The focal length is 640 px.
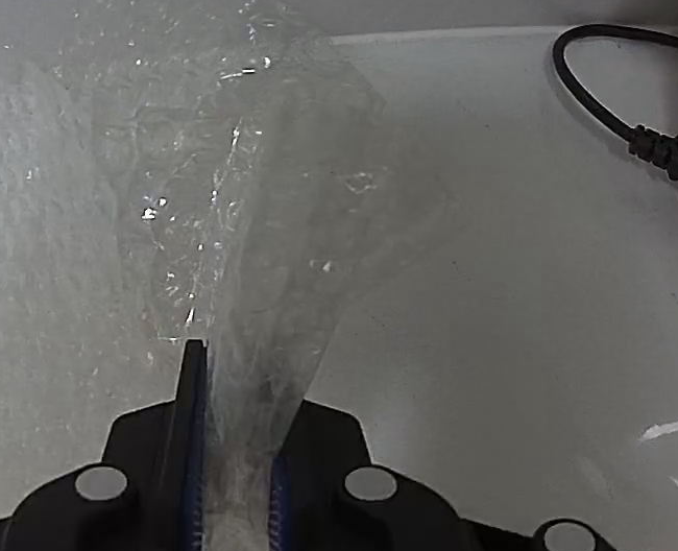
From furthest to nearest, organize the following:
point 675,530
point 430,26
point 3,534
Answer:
point 430,26 → point 675,530 → point 3,534

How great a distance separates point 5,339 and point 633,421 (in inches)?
10.16

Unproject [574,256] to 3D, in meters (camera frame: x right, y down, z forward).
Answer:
(0.103, -0.006, 0.269)

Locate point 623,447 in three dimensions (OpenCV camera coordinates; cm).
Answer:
(11.7, 7.1, 23.9)

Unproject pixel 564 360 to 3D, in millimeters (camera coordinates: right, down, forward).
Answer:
(93, 36, 252)

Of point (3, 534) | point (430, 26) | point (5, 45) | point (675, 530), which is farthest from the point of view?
point (430, 26)

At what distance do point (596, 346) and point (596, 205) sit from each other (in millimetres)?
67

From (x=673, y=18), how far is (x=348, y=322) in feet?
0.844

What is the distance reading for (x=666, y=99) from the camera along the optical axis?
0.304 m

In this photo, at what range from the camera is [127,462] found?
8.6 cm

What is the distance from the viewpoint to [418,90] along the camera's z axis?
0.977 ft

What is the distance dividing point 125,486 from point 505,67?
28.7 cm

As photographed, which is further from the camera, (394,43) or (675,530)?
(394,43)

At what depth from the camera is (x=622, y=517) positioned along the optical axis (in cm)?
22.8

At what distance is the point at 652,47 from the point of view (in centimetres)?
31.8

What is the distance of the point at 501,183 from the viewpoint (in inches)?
11.06

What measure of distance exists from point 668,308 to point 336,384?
0.151 meters

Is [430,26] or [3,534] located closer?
[3,534]

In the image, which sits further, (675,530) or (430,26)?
(430,26)

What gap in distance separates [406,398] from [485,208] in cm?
9.0

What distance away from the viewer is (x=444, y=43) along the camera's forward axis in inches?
12.20

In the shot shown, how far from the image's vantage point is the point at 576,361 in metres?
0.252

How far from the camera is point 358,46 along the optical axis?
1.006 feet
